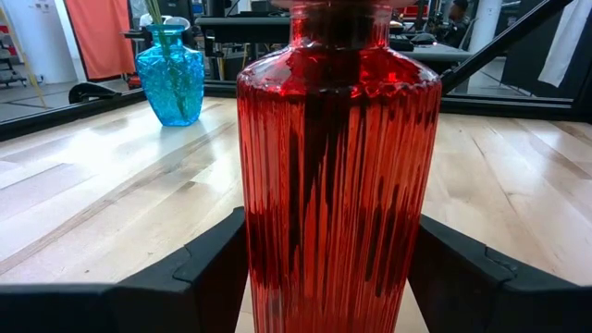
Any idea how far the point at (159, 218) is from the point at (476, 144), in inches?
Around 13.6 inches.
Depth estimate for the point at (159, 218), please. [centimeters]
The depth is 21.2 centimeters.
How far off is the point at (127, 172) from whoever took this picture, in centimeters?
I'd estimate 27.9 centimeters.
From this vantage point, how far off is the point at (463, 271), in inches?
I'd estimate 2.7 inches.
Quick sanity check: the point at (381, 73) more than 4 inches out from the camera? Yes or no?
No
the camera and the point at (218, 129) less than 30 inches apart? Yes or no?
Yes
